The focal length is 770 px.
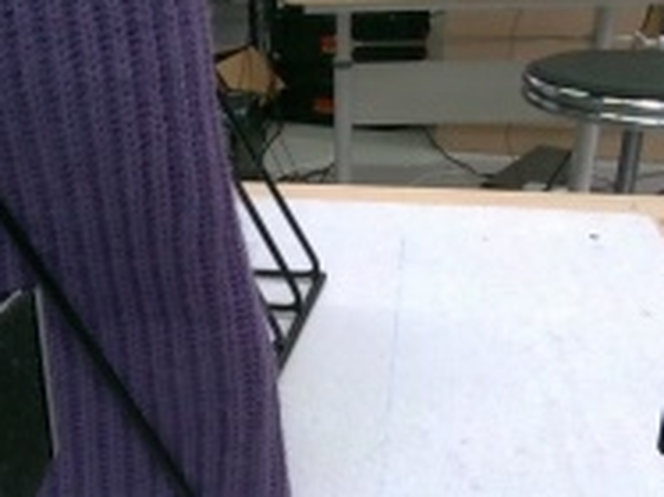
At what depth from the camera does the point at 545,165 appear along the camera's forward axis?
2342 mm

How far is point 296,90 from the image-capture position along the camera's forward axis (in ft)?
9.610

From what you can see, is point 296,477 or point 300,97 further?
point 300,97

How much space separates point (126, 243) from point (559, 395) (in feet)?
0.529

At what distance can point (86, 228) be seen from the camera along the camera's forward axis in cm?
18.5

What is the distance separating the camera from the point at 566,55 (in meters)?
1.183

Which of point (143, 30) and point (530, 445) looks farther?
point (530, 445)

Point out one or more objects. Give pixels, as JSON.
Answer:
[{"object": "black wire stand", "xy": [271, 275]}]

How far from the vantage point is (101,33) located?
17.1cm

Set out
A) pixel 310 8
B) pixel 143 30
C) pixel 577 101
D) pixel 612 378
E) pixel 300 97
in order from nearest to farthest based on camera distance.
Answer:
1. pixel 143 30
2. pixel 612 378
3. pixel 577 101
4. pixel 310 8
5. pixel 300 97

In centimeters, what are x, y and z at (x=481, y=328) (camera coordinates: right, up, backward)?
(5.9, -3.2, -31.1)

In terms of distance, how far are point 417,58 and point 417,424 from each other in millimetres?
2521

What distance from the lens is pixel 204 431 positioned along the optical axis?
0.199 meters

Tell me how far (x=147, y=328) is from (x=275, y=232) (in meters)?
0.209

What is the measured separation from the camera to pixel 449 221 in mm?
412

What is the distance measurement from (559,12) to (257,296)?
7.756 feet

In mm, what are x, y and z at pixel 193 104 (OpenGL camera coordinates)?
(-33, 34, -182)

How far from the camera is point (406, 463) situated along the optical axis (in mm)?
236
